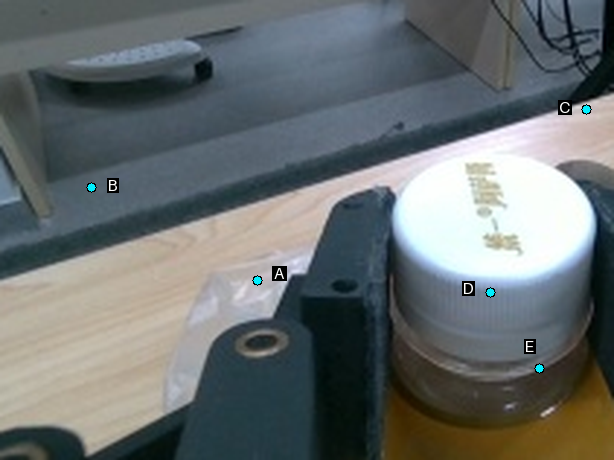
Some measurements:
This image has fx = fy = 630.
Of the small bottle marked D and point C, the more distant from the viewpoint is point C.
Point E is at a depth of 8 cm.
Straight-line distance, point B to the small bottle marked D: 156 cm.
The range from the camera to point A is 26 cm.
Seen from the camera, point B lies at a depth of 154 cm.
